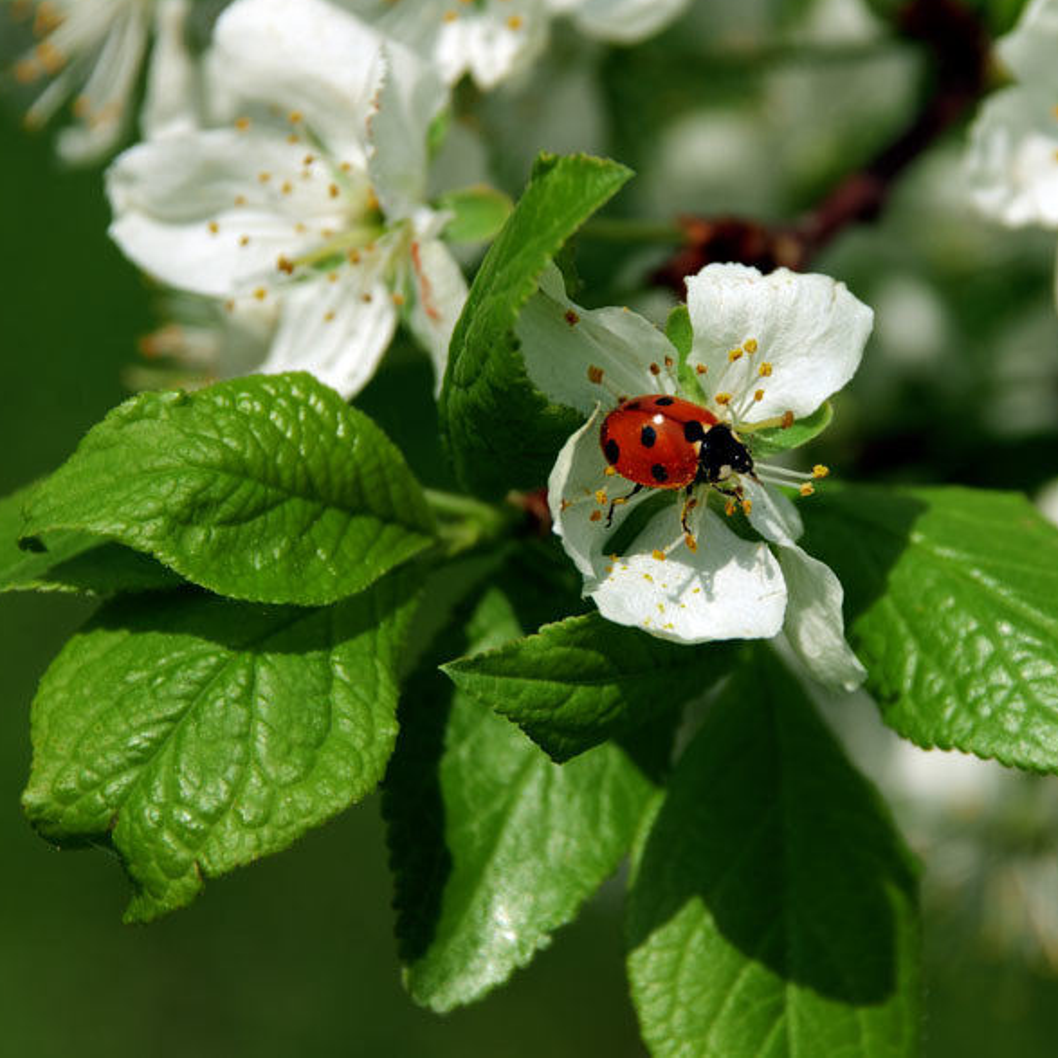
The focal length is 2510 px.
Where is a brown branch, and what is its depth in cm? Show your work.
Position in the image: (869, 181)
Edge pixels: (678, 291), (988, 33)
Apparent size = √((988 - 678)² + (291 - 33)²) = 403 px
Real size ≈ 2.6 cm
Depth = focal length × real size / apparent size = 2510 × 2.6 / 403 = 16.2 cm
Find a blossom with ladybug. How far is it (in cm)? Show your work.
Position in the image: (698, 453)
Edge pixels: (687, 280), (729, 638)
Apparent size = √((729 - 687)² + (638 - 280)²) = 360 px
Real size ≈ 1.7 cm
Depth = focal length × real size / apparent size = 2510 × 1.7 / 360 = 11.9 cm
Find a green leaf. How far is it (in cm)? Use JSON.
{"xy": [1046, 649], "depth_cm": 12.0}
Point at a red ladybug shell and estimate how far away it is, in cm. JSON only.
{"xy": [656, 440], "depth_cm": 11.8}
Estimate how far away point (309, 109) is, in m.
0.139
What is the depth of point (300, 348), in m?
0.138
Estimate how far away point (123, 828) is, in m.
0.114
